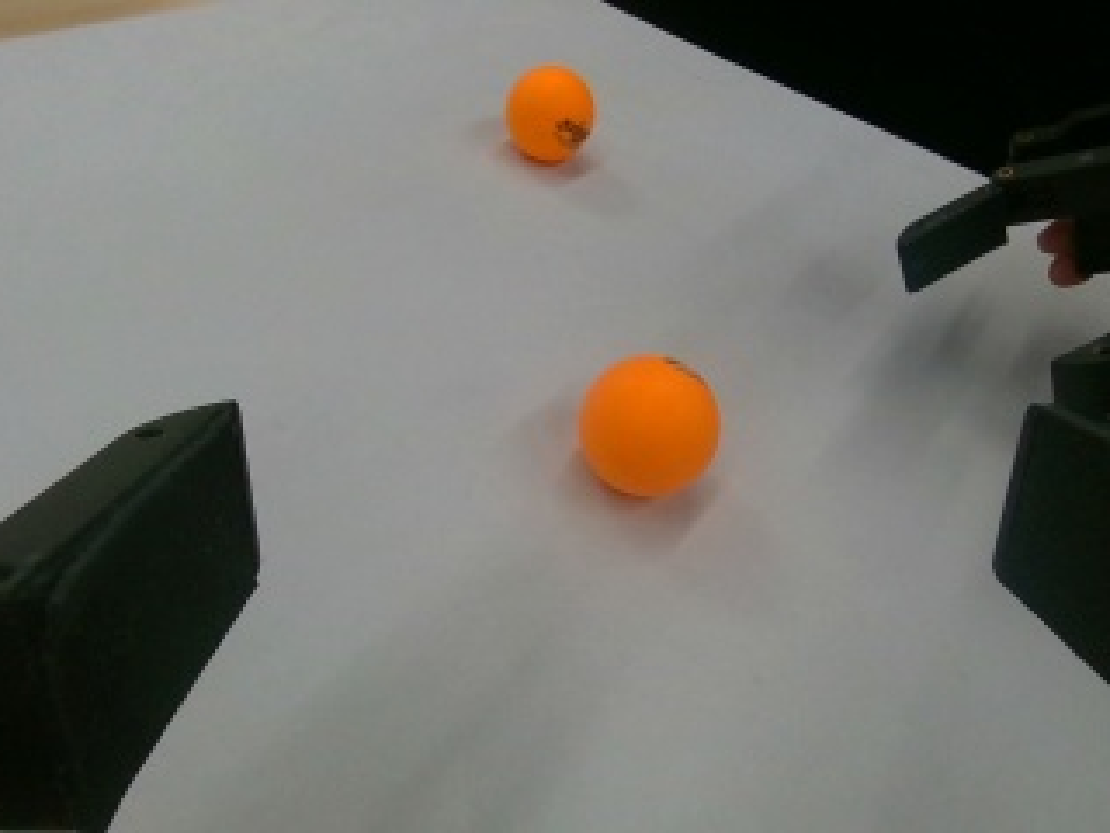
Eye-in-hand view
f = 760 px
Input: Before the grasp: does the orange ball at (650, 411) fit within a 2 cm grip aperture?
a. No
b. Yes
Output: a
